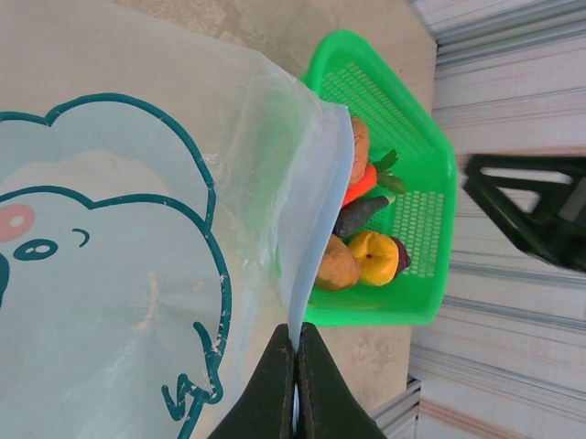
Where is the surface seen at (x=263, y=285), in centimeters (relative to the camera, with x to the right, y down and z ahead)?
(-2.6, 6.8, 35.3)

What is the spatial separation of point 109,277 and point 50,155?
0.096m

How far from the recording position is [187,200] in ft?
1.015

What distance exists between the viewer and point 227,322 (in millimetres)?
331

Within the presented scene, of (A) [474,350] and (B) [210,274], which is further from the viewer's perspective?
(A) [474,350]

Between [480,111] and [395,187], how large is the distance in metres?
0.372

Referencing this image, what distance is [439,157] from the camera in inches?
21.10

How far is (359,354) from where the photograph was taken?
54.8cm

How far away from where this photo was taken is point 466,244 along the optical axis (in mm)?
723

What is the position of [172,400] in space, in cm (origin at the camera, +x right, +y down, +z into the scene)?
(-9.7, 15.2, 29.4)

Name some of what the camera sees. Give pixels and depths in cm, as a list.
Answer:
- zip-top bag (110, 274): 26.8 cm
- green basket (430, 183): 56.0 cm

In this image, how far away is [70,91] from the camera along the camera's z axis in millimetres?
241

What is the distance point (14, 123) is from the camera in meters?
0.217

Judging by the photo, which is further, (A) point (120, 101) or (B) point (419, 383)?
(B) point (419, 383)

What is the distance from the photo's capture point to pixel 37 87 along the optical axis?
22.6 centimetres

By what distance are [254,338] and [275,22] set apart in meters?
0.331

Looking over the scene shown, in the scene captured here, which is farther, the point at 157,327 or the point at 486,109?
the point at 486,109

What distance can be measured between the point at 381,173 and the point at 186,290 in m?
0.316
